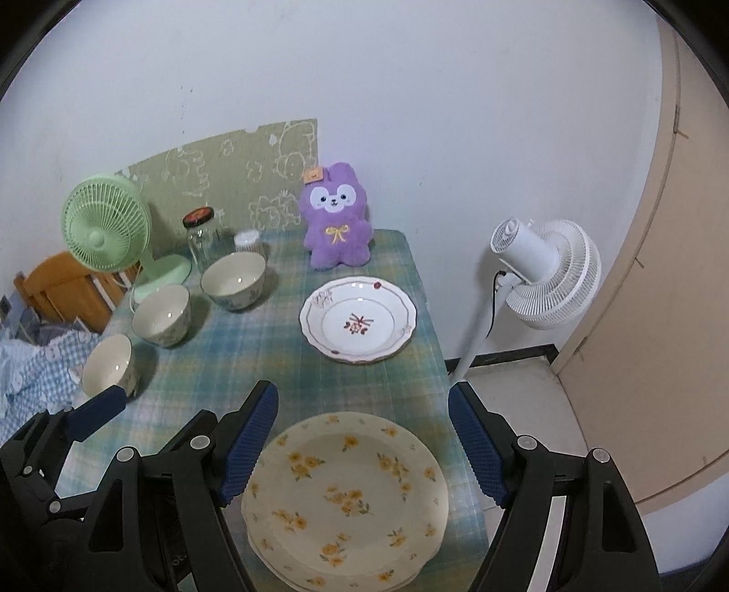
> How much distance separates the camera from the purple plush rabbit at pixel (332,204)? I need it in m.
0.508 metres
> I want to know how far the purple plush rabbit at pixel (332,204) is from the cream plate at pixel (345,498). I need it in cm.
48.0 centimetres
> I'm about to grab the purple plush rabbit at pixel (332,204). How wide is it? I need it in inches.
4.6 inches
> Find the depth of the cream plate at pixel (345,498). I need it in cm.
25.2 centimetres
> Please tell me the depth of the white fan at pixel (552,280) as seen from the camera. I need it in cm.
52.5 centimetres
